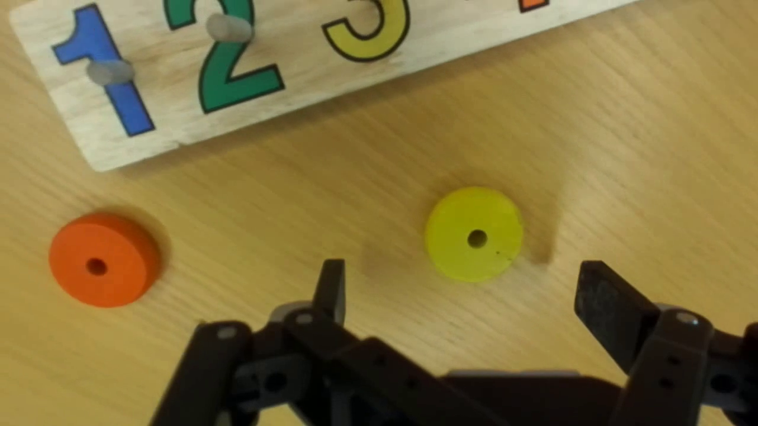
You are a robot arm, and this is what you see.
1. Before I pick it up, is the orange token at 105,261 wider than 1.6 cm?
yes
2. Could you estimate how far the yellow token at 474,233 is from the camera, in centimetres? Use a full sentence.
The camera is separated from the yellow token at 474,233 by 16.4 cm.
